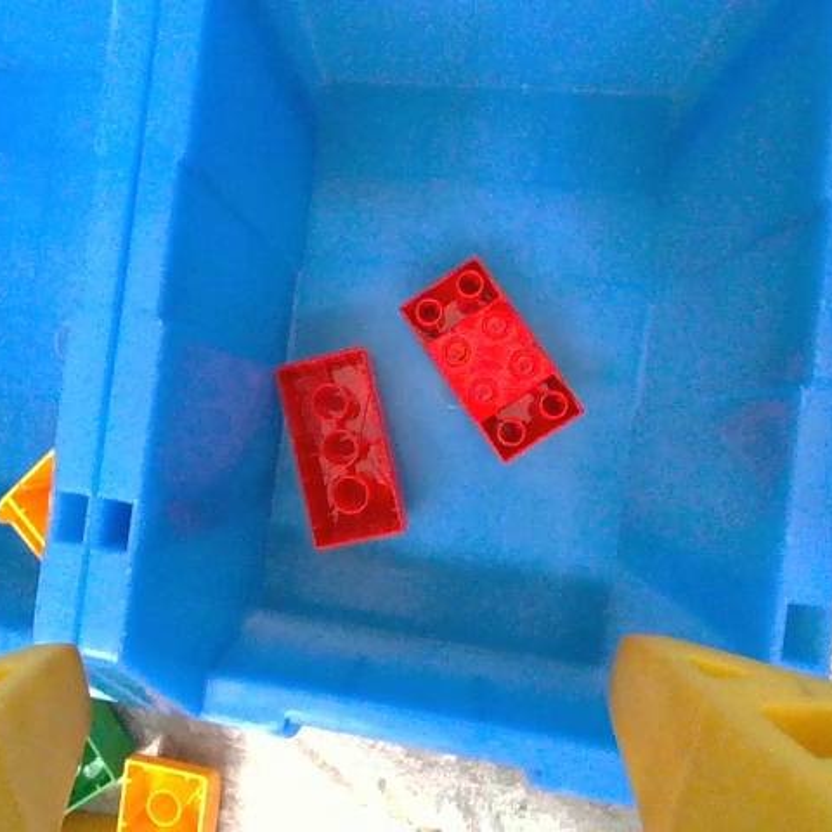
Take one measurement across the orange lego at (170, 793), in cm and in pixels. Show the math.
Physical size: about 3.4 cm
Edges: (123, 793), (219, 793)
Size in the image = 219 - 123 = 96 px
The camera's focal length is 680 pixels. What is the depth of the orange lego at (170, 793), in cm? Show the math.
Distance from the camera = focal length * physical size / size in the image = 680 * 3.4 / 96 = 24.1 cm
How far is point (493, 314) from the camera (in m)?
0.222
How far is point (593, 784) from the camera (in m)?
0.186
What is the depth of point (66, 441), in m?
0.152
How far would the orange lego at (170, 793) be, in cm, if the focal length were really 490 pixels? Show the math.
Distance from the camera = focal length * physical size / size in the image = 490 * 3.4 / 96 = 17.4 cm
